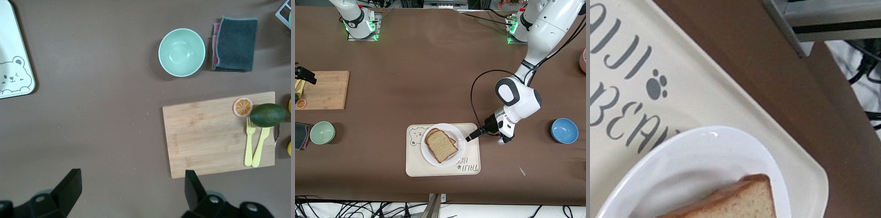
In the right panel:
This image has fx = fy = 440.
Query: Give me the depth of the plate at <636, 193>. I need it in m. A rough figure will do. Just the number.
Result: 0.25
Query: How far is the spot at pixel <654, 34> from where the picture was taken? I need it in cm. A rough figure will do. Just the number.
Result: 28
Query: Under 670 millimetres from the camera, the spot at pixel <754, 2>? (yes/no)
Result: yes
